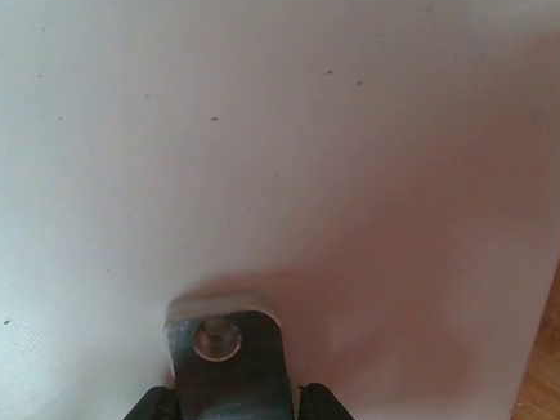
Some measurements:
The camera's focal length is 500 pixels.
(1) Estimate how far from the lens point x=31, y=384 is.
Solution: approximately 0.089 meters
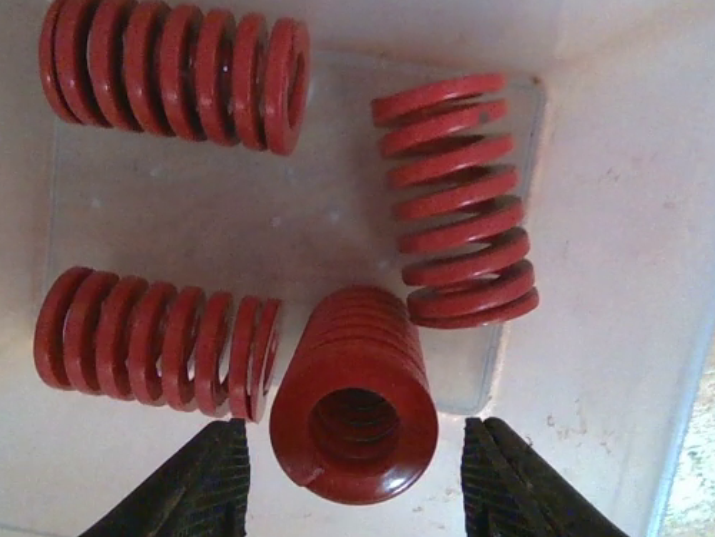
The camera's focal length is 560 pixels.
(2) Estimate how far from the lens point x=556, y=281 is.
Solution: approximately 0.146 meters
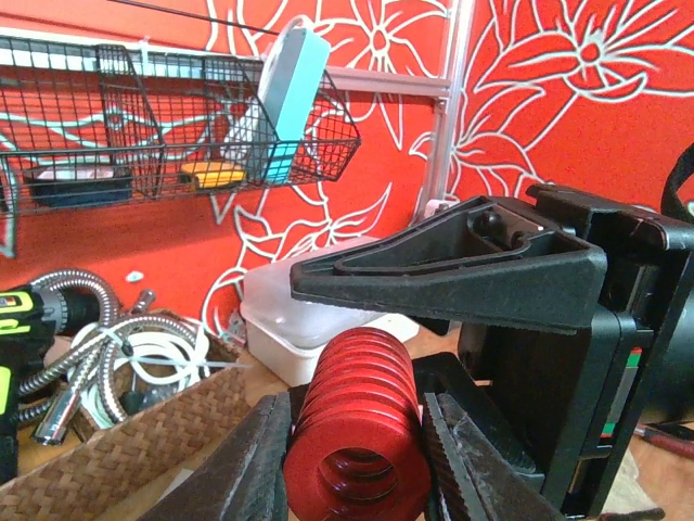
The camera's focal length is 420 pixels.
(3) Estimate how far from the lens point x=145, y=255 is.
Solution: approximately 0.541 meters
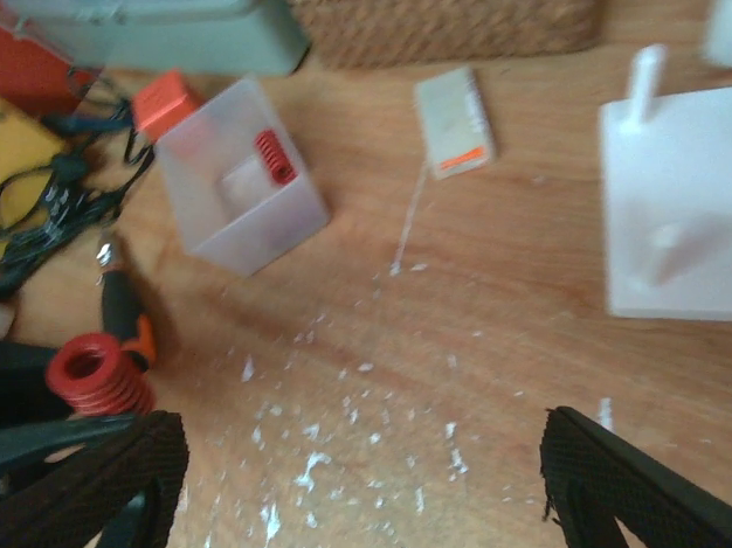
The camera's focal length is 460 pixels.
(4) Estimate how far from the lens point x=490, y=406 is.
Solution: approximately 0.290 meters
